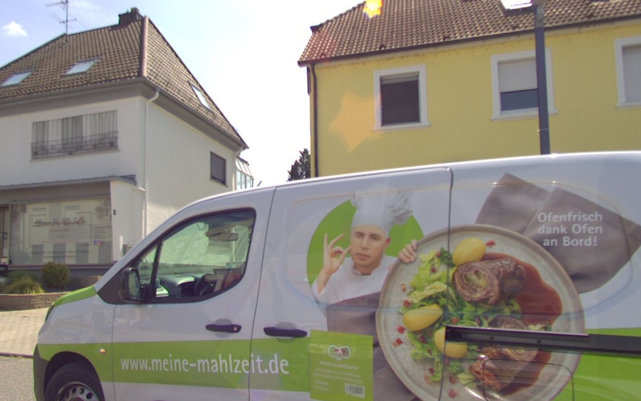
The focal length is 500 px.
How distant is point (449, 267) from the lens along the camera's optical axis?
80.3 inches

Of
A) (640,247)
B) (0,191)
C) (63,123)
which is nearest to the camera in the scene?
(640,247)

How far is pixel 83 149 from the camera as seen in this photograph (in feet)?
57.2

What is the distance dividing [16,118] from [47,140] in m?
1.79

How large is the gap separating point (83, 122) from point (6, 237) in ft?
17.7

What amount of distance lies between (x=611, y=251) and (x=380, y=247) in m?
0.83

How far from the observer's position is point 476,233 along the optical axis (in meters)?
2.06

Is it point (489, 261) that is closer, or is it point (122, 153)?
point (489, 261)

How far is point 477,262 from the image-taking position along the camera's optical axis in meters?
2.02

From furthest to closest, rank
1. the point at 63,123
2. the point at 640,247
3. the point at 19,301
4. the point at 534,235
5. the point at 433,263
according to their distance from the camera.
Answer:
1. the point at 63,123
2. the point at 19,301
3. the point at 433,263
4. the point at 534,235
5. the point at 640,247

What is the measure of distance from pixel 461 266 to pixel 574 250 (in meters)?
0.38

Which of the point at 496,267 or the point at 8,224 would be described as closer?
the point at 496,267

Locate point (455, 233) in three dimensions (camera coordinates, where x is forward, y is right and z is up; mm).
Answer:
(2106, 537, -134)

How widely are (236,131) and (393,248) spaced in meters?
24.1

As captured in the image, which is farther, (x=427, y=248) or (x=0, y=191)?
(x=0, y=191)

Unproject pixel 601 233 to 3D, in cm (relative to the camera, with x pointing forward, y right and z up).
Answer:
(187, 96, -11)

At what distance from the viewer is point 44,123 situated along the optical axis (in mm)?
17937

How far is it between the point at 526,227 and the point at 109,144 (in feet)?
57.2

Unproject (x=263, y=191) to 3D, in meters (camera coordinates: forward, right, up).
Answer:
(2.74, -0.32, 0.05)

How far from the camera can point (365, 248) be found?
2256mm

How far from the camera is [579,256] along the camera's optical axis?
1877 mm

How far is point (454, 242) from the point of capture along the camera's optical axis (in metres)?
2.09

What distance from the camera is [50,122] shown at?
703 inches
